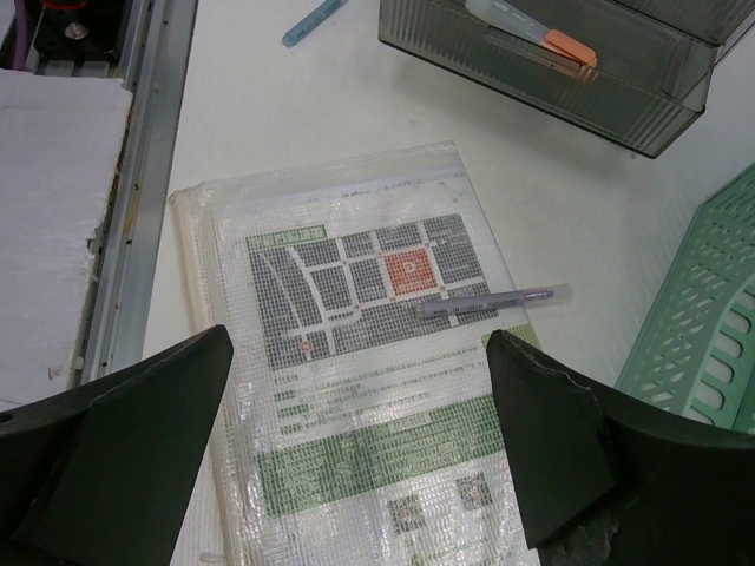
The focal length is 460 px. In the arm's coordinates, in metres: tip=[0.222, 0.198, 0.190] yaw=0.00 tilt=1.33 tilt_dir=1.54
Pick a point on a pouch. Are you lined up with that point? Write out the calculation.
Pouch: at (355, 461)
Going straight down, the gripper lands at: (338, 424)
Error right in the picture ≈ 0.012 m
Error up in the picture ≈ -0.023 m
Picture right, in the arm's axes = (cos(yaw), sin(yaw)) = (cos(0.00), sin(0.00)) = (1.000, 0.000)
Picture up, in the arm's axes = (-sin(yaw), cos(yaw)) = (0.000, 1.000)
Move = error right × picture right + error up × picture up = 0.012 × (1.000, 0.000) + (-0.023) × (0.000, 1.000) = (0.012, -0.023) m
New position = tip + move = (0.222, 0.198) + (0.012, -0.023) = (0.234, 0.175) m
Distance to move = √(0.012² + (-0.023)²) = 0.026 m
Lined up (within 0.02 m)? 0.026 ≥ 0.02, so no
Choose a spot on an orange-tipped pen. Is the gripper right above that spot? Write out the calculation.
Orange-tipped pen: at (555, 45)
Going straight down, the gripper lands at: (338, 424)
Error right in the picture ≈ 0.155 m
Error up in the picture ≈ 0.281 m
Picture right, in the arm's axes = (cos(yaw), sin(yaw)) = (cos(0.00), sin(0.00)) = (1.000, 0.000)
Picture up, in the arm's axes = (-sin(yaw), cos(yaw)) = (0.000, 1.000)
Move = error right × picture right + error up × picture up = 0.155 × (1.000, 0.000) + 0.281 × (0.000, 1.000) = (0.155, 0.281) m
New position = tip + move = (0.222, 0.198) + (0.155, 0.281) = (0.377, 0.479) m
Distance to move = √(0.155² + 0.281²) = 0.321 m
Lined up (within 0.02 m)? 0.321 ≥ 0.02, so no
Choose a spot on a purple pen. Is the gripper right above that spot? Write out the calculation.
Purple pen: at (490, 302)
Going straight down, the gripper lands at: (338, 424)
Error right in the picture ≈ 0.106 m
Error up in the picture ≈ 0.087 m
Picture right, in the arm's axes = (cos(yaw), sin(yaw)) = (cos(0.00), sin(0.00)) = (1.000, 0.000)
Picture up, in the arm's axes = (-sin(yaw), cos(yaw)) = (0.000, 1.000)
Move = error right × picture right + error up × picture up = 0.106 × (1.000, 0.000) + 0.087 × (0.000, 1.000) = (0.106, 0.087) m
New position = tip + move = (0.222, 0.198) + (0.106, 0.087) = (0.328, 0.285) m
Distance to move = √(0.106² + 0.087²) = 0.137 m
Lined up (within 0.02 m)? 0.137 ≥ 0.02, so no
